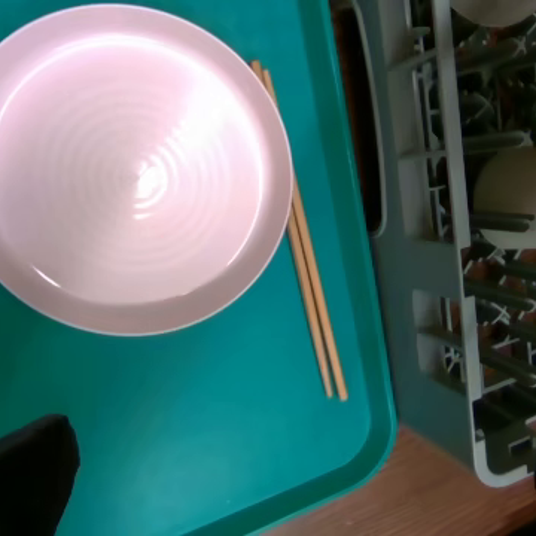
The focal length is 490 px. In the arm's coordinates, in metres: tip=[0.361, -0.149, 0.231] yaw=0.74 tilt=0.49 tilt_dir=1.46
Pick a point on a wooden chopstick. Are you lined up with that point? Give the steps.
Wooden chopstick: pixel (301, 243)
Where the gripper would land: (173, 274)
Gap right in the picture ≈ 0.087 m
Gap up in the picture ≈ 0.018 m
Picture right, in the arm's axes = (cos(yaw), sin(yaw)) = (cos(0.74), sin(0.74)) = (0.738, 0.674)
Picture up, in the arm's axes = (-sin(yaw), cos(yaw)) = (-0.674, 0.738)
Move = gap right × picture right + gap up × picture up = 0.087 × (0.738, 0.674) + 0.018 × (-0.674, 0.738) = (0.052, 0.072) m
New position = tip + move = (0.361, -0.149) + (0.052, 0.072) = (0.413, -0.077) m
Distance to move = √(0.052² + 0.072²) = 0.089 m
Lined up (within 0.02 m)? 0.089 ≥ 0.02, so no
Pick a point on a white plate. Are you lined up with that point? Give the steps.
White plate: pixel (119, 166)
Where the gripper would land: (173, 274)
Gap right in the picture ≈ -0.030 m
Gap up in the picture ≈ 0.067 m
Picture right, in the arm's axes = (cos(yaw), sin(yaw)) = (cos(0.74), sin(0.74)) = (0.738, 0.674)
Picture up, in the arm's axes = (-sin(yaw), cos(yaw)) = (-0.674, 0.738)
Move = gap right × picture right + gap up × picture up = -0.030 × (0.738, 0.674) + 0.067 × (-0.674, 0.738) = (-0.067, 0.029) m
New position = tip + move = (0.361, -0.149) + (-0.067, 0.029) = (0.294, -0.120) m
Distance to move = √((-0.067)² + 0.029²) = 0.073 m
Lined up (within 0.02 m)? 0.073 ≥ 0.02, so no
